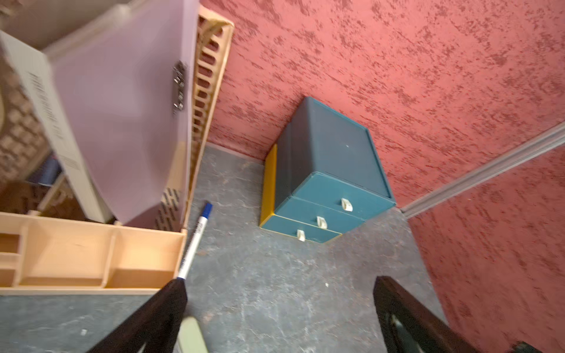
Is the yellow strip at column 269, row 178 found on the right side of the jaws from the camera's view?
no
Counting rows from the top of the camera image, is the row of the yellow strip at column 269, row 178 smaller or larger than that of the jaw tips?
smaller
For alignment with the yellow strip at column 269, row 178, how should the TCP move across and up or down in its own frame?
left by 2.5 cm, down by 14.2 cm
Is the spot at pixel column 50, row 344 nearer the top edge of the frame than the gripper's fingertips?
no
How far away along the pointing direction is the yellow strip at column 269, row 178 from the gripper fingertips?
37.5 cm
